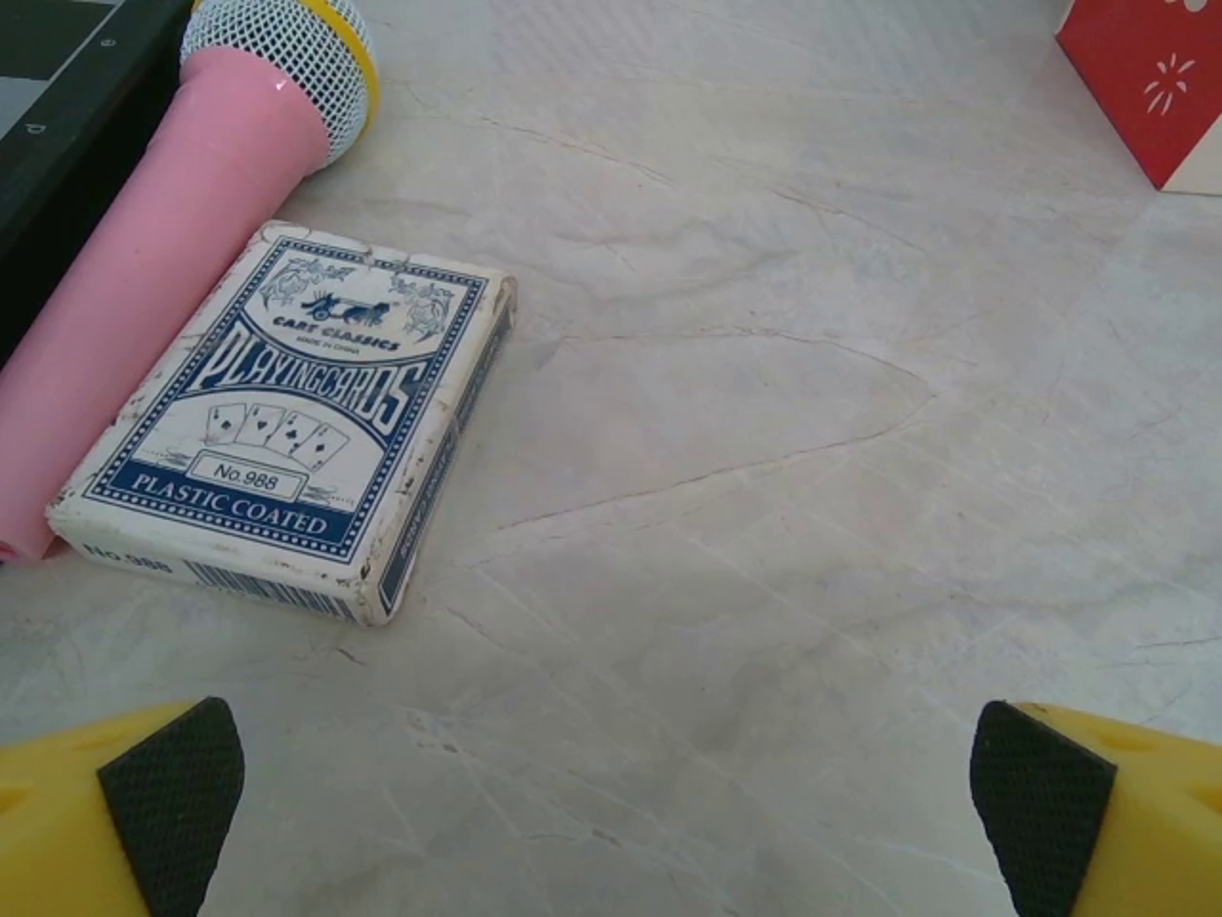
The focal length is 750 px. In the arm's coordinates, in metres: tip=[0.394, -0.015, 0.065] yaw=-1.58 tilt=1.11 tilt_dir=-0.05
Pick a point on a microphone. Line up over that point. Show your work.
Microphone: pixel (277, 94)
Spot straight below the gripper: (584, 830)
Gap right in the image ~ -0.083 m
Gap up in the image ~ 0.164 m
Image right, in the arm's axes = (cos(yaw), sin(yaw)) = (cos(-1.58), sin(-1.58)) = (-0.009, -1.000)
Image up, in the arm's axes = (-sin(yaw), cos(yaw)) = (1.000, -0.009)
Move = gap right * image right + gap up * image up = -0.083 * (-0.009, -1.000) + 0.164 * (1.000, -0.009) = (0.165, 0.082) m
New position = tip + move = (0.394, -0.015) + (0.165, 0.082) = (0.559, 0.067) m
Distance to move = sqrt(0.165**2 + 0.082**2) = 0.184 m
Lined up before moving (within 0.02 m)? 0.184 >= 0.02, so no
